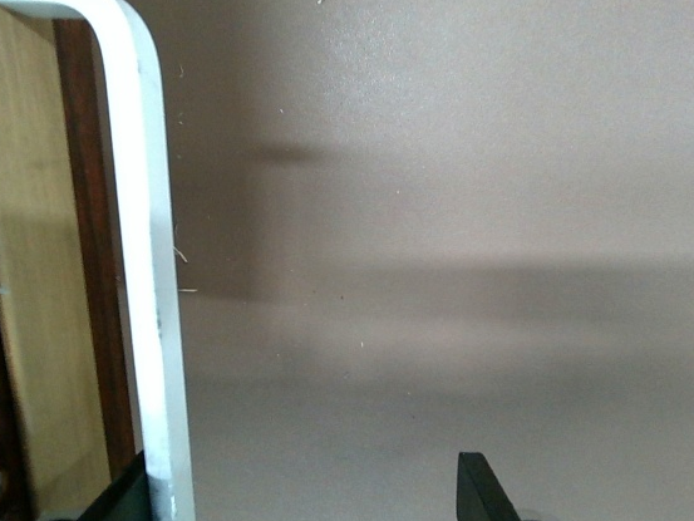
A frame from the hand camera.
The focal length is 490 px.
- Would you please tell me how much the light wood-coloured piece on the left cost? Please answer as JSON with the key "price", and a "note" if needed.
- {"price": null, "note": "The price can't be told from the photo."}
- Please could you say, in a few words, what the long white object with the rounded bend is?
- A curved white bar, possibly a handle
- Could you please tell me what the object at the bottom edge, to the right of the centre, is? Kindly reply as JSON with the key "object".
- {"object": "dark gripper finger"}
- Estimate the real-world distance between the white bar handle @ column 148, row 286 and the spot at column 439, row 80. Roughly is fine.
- 17 centimeters.
